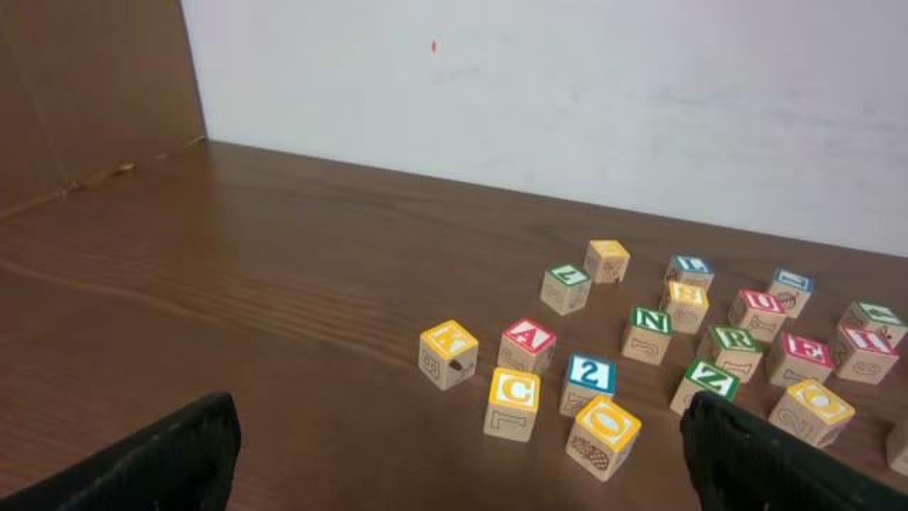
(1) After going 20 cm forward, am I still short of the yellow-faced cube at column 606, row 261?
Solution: yes
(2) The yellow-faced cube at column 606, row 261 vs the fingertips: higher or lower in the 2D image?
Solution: The yellow-faced cube at column 606, row 261 is higher in the 2D image.
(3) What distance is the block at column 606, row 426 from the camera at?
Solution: 26.5 cm.
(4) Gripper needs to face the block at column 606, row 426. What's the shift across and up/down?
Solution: Needs 8.6 cm right and 13.3 cm down to point at the block at column 606, row 426.
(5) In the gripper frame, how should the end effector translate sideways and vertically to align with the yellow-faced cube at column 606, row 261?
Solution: To center the yellow-faced cube at column 606, row 261 on the tool axis, the gripper moves 14.0 cm right and 12.3 cm down.
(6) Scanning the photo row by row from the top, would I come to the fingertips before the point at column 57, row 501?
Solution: Yes.
